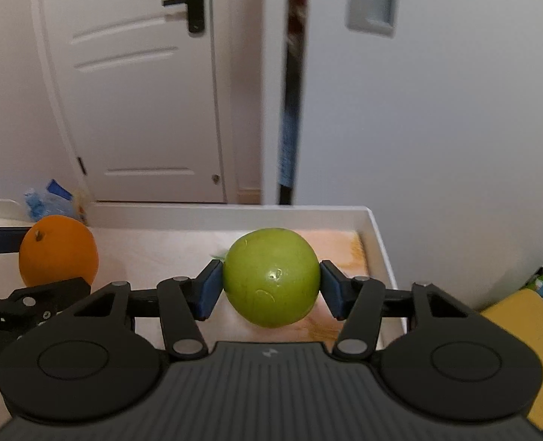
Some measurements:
point (x=214, y=30) depth - 0.80 metres
closer one (point (x=94, y=90), point (x=367, y=178)) - point (x=367, y=178)
point (x=230, y=292) camera depth - 0.13 metres
depth reading for point (x=303, y=69) - 0.22 metres
depth at point (x=389, y=232) - 0.38 metres
